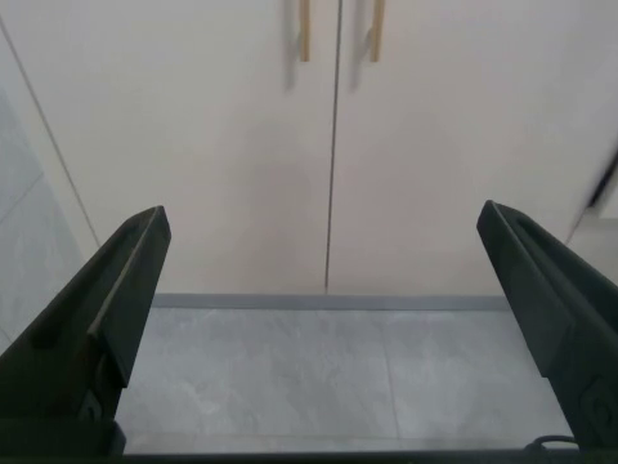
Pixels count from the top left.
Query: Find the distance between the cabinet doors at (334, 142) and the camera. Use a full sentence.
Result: The cabinet doors at (334, 142) has a depth from the camera of 61.3 centimeters.
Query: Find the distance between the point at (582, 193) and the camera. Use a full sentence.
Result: The point at (582, 193) has a depth from the camera of 67.8 centimeters.
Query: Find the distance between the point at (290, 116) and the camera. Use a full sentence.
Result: The point at (290, 116) has a depth from the camera of 58.3 centimeters.
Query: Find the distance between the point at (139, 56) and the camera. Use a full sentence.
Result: The point at (139, 56) has a depth from the camera of 51.9 centimeters.
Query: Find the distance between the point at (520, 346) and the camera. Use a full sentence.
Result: The point at (520, 346) has a depth from the camera of 89.0 centimeters.
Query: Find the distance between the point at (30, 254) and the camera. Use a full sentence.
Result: The point at (30, 254) has a depth from the camera of 59.6 centimeters.
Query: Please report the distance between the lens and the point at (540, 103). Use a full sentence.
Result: In this image, the depth of the point at (540, 103) is roughly 57.4 centimeters.
